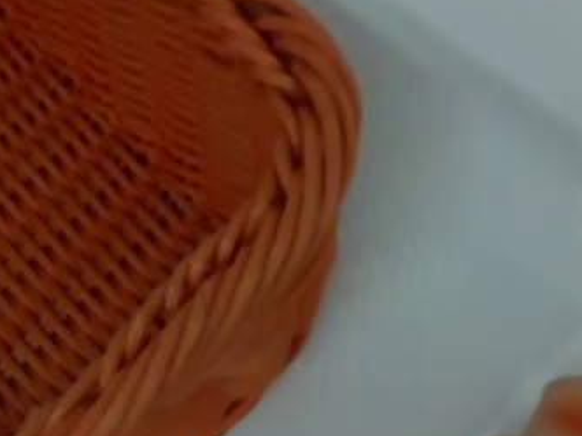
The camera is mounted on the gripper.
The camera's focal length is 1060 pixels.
Prompt: How far are pixel (370, 298) and pixel (482, 235) from each other (cm)? Tell me briefly.
Response: Estimated: 3.1 centimetres.

Prompt: Please tell me the depth of pixel (482, 235) as seen from the camera. [cm] Tell me briefly.
Response: 26.1 centimetres or so.

Prompt: How far does pixel (405, 86) sit from pixel (411, 426) (cm)? Tell me briefly.
Response: Best guess: 9.2 centimetres.

